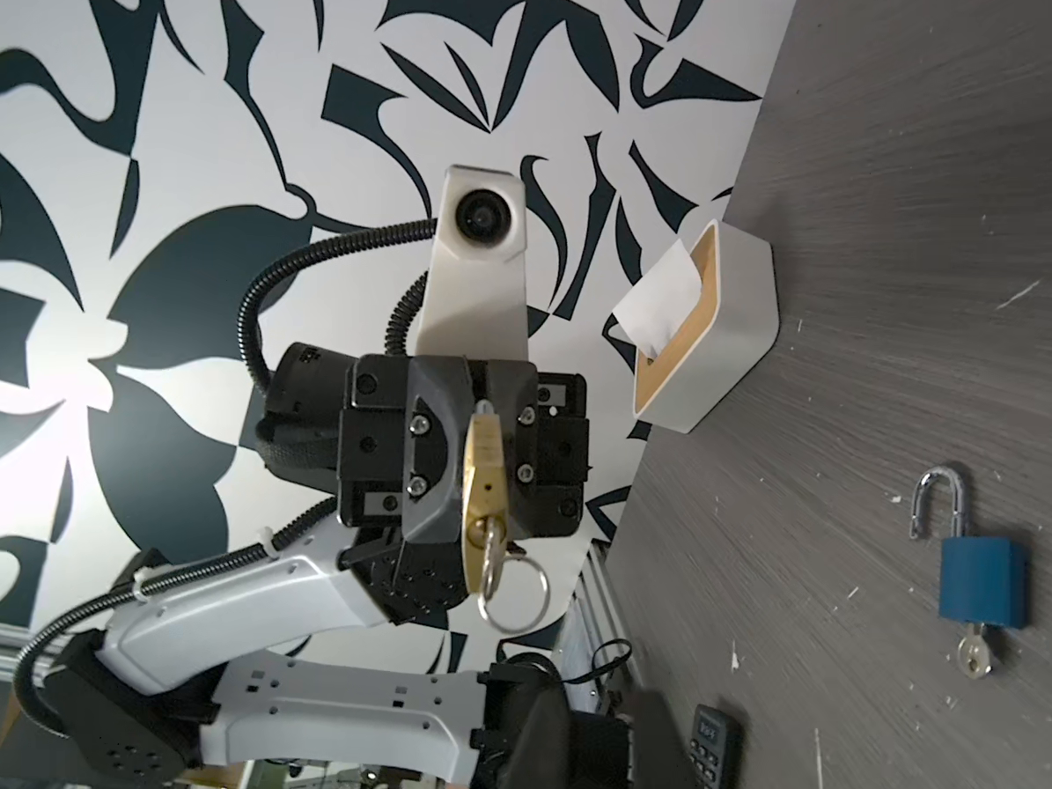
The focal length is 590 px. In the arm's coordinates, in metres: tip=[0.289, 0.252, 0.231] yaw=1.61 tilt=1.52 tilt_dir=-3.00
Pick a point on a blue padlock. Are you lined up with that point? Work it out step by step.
Blue padlock: pixel (984, 564)
Going straight down, the gripper lands: right of the picture
Offset right in the picture: about -0.030 m
Offset up in the picture: about 0.122 m
Picture right, in the arm's axes = (cos(yaw), sin(yaw)) = (cos(1.61), sin(1.61)) = (-0.039, 0.999)
Picture up, in the arm's axes = (-sin(yaw), cos(yaw)) = (-0.999, -0.039)
Move = offset right * picture right + offset up * picture up = -0.030 * (-0.039, 0.999) + 0.122 * (-0.999, -0.039) = (-0.121, -0.035) m
New position = tip + move = (0.289, 0.252) + (-0.121, -0.035) = (0.168, 0.217) m
Distance to move = sqrt((-0.121)^2 + (-0.035)^2) = 0.126 m
Lined up (within 0.02 m)? 0.126 >= 0.02, so no
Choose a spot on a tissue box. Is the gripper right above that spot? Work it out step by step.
Tissue box: pixel (731, 326)
Going straight down, the gripper lands: right of the picture
Offset right in the picture: about -0.081 m
Offset up in the picture: about 0.387 m
Picture right, in the arm's axes = (cos(yaw), sin(yaw)) = (cos(1.61), sin(1.61)) = (-0.039, 0.999)
Picture up, in the arm's axes = (-sin(yaw), cos(yaw)) = (-0.999, -0.039)
Move = offset right * picture right + offset up * picture up = -0.081 * (-0.039, 0.999) + 0.387 * (-0.999, -0.039) = (-0.383, -0.096) m
New position = tip + move = (0.289, 0.252) + (-0.383, -0.096) = (-0.094, 0.156) m
Distance to move = sqrt((-0.383)^2 + (-0.096)^2) = 0.395 m
Lined up (within 0.02 m)? 0.395 >= 0.02, so no
